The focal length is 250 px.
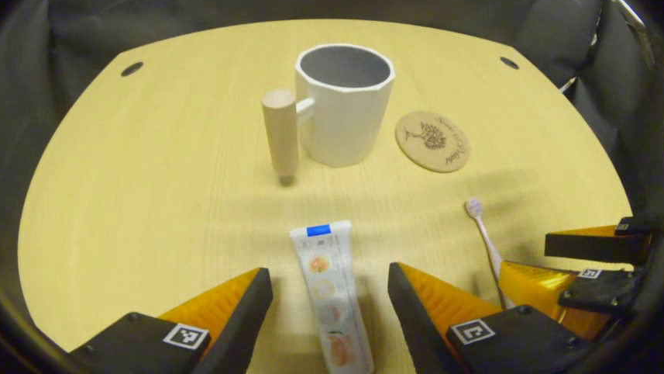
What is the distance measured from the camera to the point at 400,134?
0.948 feet

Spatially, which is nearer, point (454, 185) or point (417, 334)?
point (417, 334)

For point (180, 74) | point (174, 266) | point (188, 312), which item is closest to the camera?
point (188, 312)

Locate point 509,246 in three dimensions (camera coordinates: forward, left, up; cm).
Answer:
(21.8, -20.0, -8.2)

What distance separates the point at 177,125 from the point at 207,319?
0.299 m

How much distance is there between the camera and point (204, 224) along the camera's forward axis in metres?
0.209

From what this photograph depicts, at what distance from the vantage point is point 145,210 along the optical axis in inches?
8.18

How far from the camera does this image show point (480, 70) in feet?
1.377

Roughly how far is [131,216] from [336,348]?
0.249m

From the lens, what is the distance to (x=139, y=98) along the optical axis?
31.7 cm

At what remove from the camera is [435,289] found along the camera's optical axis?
112 millimetres

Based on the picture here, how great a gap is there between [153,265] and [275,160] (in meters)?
0.168

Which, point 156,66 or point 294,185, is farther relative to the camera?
point 156,66

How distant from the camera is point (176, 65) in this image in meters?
0.378

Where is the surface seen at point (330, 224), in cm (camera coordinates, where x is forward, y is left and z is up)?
(21.1, 0.1, -3.7)

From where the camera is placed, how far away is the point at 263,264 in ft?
0.641

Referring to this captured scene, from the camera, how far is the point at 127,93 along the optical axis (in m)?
0.328

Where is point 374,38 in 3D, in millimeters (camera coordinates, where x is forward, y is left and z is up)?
(457, -100, 380)

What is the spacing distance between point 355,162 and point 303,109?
100 millimetres

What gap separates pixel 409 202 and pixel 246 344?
206mm

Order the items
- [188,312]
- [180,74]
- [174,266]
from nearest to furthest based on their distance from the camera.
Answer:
[188,312], [174,266], [180,74]

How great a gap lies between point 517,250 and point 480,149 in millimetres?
162

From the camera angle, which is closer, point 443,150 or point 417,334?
point 417,334
